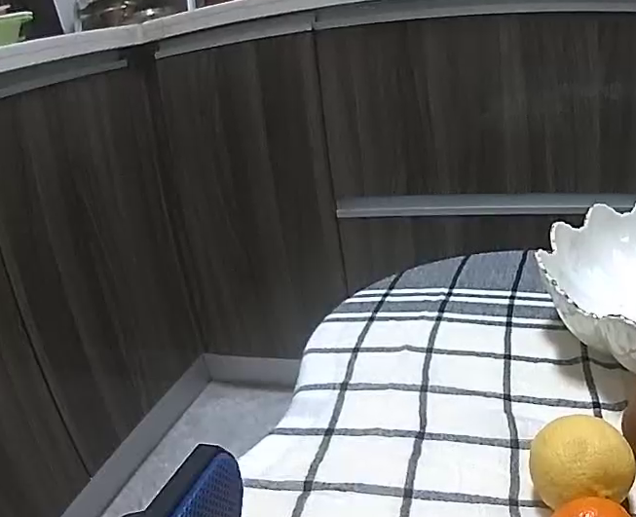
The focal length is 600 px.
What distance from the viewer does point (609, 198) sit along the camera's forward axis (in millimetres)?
911

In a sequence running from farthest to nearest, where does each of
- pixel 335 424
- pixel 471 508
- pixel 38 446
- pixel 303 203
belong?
pixel 303 203, pixel 38 446, pixel 335 424, pixel 471 508

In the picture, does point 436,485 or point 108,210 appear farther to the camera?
point 108,210

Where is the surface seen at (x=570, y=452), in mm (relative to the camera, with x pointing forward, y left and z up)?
(264, -120, -96)

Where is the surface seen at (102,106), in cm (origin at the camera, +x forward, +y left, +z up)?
(104.9, 41.5, 27.6)

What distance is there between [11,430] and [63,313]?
22.3 cm

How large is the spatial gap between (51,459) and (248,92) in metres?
0.73

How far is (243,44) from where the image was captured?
1.05 metres

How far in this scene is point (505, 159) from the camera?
95.8cm

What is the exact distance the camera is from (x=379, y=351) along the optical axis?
0.49 m

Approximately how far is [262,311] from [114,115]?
0.50 m

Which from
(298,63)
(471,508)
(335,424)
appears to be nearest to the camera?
(471,508)

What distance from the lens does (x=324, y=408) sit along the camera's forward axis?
1.392 ft

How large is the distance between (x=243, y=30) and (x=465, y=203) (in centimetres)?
51.3

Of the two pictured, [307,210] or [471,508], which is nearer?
[471,508]

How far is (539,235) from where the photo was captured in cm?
98.0

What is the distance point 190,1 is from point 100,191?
67.1cm

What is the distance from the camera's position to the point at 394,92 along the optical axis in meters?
0.98

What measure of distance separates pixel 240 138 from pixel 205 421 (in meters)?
0.60

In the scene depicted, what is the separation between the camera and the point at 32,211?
91.0cm

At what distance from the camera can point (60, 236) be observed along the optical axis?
0.97 m

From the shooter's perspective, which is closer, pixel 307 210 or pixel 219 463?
pixel 219 463

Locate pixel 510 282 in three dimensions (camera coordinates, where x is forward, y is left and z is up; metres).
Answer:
(0.562, -0.187, -0.024)
